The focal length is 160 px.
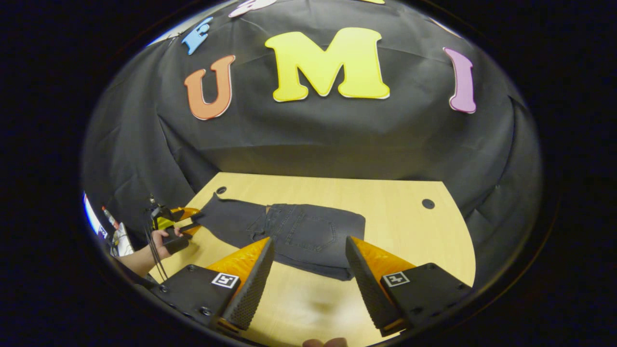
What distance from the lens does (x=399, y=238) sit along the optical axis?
0.36 metres

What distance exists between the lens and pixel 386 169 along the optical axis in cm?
54.4

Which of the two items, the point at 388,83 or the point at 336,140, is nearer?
the point at 388,83

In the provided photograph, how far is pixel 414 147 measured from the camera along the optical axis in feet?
1.45

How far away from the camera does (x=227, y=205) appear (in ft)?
1.73

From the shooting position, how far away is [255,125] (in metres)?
0.51

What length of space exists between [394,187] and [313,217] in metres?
0.36

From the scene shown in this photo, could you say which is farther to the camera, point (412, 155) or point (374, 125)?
point (412, 155)

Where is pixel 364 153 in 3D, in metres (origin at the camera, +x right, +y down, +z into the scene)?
(0.189, -0.095, 0.506)

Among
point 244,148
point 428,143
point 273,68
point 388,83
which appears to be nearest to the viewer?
point 388,83

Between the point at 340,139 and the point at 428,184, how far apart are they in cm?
45.4

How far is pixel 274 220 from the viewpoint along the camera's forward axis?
0.42 m

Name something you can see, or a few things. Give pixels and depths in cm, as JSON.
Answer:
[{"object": "wooden table", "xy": [409, 231], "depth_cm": 37.1}, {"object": "jeans", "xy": [288, 233], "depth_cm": 37.3}]

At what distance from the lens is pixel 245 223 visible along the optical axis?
0.45 meters

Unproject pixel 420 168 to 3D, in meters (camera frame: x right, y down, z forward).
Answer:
(0.444, -0.040, 0.505)

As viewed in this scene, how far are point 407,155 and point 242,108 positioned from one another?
0.62 m

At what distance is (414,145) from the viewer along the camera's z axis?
436mm

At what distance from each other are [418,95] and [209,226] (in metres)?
0.84
